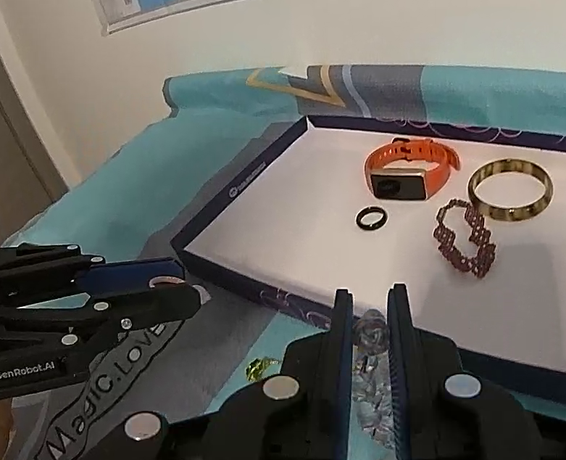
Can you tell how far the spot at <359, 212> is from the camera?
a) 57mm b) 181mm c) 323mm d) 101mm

c) 323mm

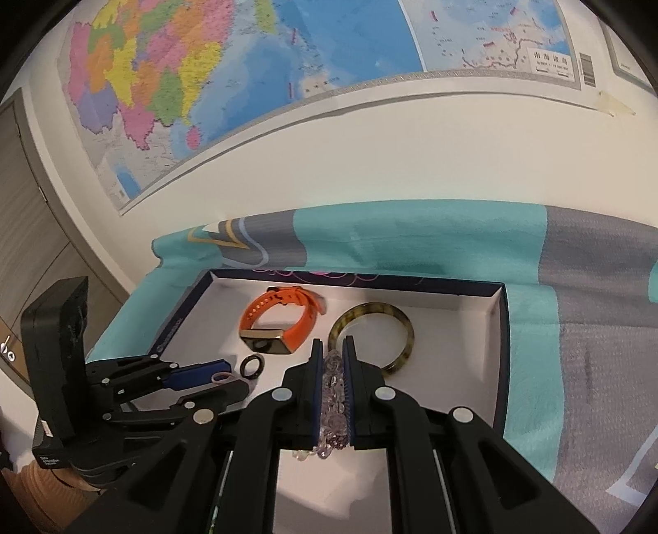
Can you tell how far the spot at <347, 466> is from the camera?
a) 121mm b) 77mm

a) 121mm

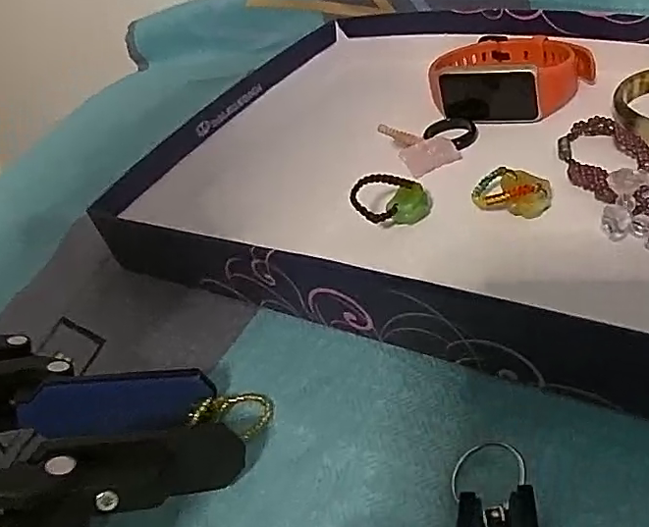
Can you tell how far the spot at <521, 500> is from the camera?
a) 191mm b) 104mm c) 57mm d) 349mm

b) 104mm

